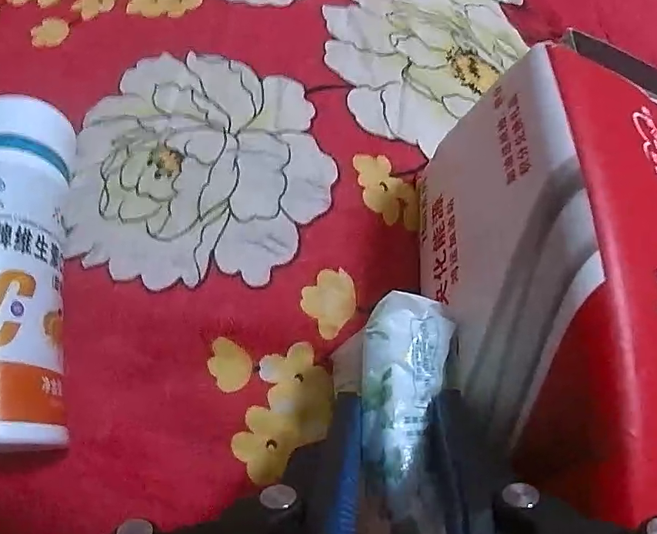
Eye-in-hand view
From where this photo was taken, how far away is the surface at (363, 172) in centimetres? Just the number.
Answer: 18
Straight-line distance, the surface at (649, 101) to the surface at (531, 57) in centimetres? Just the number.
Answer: 5
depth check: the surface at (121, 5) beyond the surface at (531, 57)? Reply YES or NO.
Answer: YES
